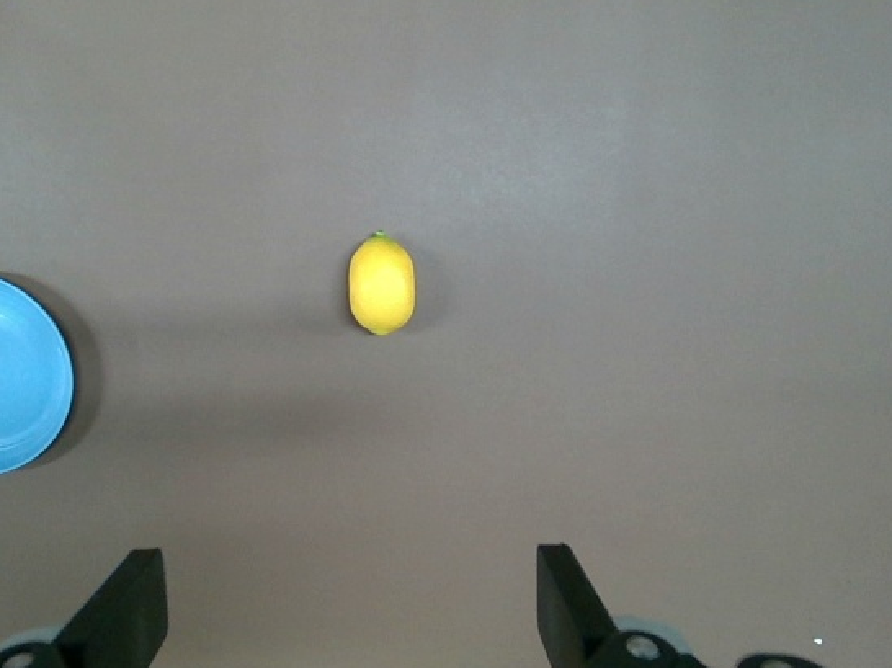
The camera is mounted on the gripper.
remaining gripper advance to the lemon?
392 mm
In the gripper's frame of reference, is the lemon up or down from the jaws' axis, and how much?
56 mm up
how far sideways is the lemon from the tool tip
3 mm to the right
